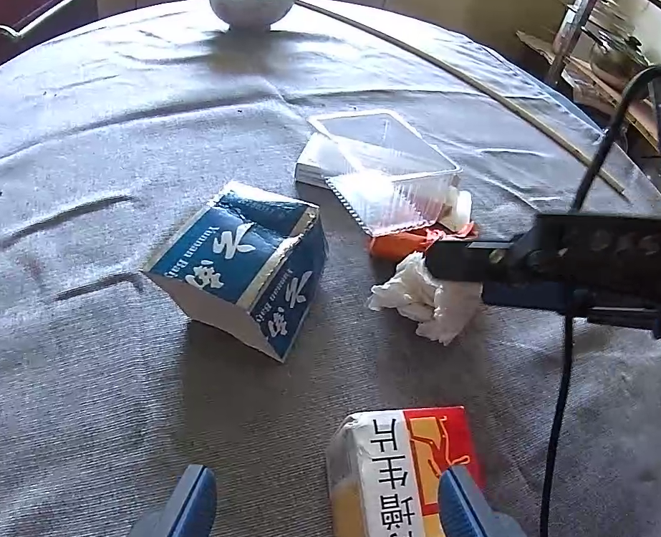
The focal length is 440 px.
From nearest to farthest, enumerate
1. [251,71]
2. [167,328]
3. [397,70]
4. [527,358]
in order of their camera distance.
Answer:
[167,328] → [527,358] → [251,71] → [397,70]

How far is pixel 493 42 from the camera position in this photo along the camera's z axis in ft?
4.76

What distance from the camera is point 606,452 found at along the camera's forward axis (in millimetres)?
205

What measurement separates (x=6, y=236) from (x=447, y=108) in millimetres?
412

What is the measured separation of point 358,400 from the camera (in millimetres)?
205

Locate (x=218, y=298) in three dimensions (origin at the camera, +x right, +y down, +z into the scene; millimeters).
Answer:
(-49, 12, 188)

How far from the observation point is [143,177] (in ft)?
0.95

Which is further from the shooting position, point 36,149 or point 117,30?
point 117,30

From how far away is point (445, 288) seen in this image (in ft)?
0.68

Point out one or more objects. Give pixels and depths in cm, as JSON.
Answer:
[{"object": "crumpled white tissue", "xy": [421, 296], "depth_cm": 22.2}, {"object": "thin wooden stick", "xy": [467, 77], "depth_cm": 50.1}, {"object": "blue carton", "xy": [243, 269], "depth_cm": 19.5}, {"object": "round grey-clothed table", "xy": [37, 313], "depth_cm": 20.6}, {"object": "white bowl", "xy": [252, 1], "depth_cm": 45.5}, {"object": "orange-and-white box", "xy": [399, 535], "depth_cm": 12.5}]

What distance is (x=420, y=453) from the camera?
0.473 feet

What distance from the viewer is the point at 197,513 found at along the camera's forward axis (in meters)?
0.09

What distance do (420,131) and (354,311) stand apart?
0.726ft

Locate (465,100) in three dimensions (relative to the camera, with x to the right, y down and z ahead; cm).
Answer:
(14.8, -19.5, 45.7)

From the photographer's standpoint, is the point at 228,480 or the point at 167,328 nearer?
the point at 228,480

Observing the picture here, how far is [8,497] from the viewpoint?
14.1cm

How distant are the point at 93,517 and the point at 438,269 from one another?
0.612 ft

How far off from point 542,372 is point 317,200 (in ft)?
0.59
